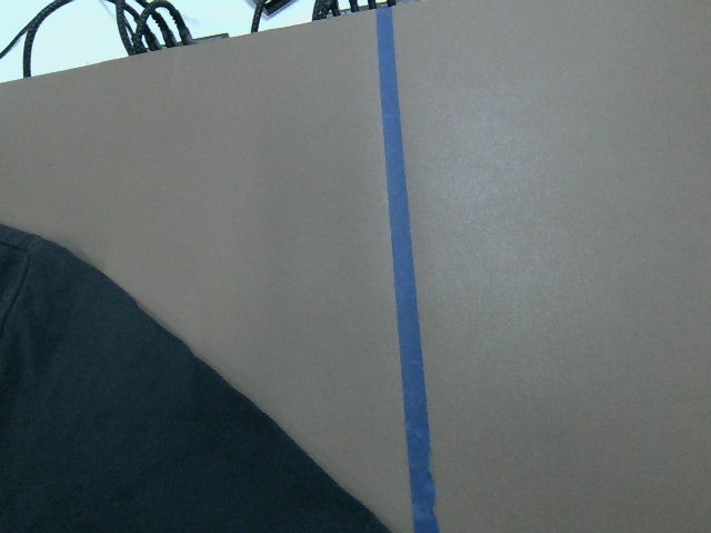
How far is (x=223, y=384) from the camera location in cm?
24.4

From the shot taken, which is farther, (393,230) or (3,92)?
(3,92)

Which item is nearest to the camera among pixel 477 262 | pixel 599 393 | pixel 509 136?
pixel 599 393

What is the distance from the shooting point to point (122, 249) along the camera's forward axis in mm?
286

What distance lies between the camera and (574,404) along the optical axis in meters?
0.212

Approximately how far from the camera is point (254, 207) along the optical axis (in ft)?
0.921

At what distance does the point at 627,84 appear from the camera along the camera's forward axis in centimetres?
26.8

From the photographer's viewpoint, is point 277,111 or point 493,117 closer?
point 493,117

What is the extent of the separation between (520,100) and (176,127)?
20.2 cm

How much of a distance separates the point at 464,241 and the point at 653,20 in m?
0.169

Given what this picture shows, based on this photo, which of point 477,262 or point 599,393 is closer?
point 599,393

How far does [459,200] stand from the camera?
25.9cm

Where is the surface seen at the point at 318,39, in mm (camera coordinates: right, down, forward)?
(-24, -141, 322)

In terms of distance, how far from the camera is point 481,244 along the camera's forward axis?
248 mm

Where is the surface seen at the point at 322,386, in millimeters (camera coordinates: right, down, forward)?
(-16, 56, 235)

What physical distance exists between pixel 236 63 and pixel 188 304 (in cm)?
16.1

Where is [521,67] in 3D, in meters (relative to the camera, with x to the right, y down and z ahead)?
(0.091, -0.110, 0.285)

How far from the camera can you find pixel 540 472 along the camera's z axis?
0.205 m

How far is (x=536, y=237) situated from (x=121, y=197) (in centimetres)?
23.1

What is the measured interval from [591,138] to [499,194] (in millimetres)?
56

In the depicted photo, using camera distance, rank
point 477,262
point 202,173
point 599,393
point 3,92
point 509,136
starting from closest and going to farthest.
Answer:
point 599,393, point 477,262, point 509,136, point 202,173, point 3,92

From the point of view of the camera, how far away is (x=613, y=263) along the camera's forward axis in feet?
0.763

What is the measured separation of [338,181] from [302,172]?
22 millimetres
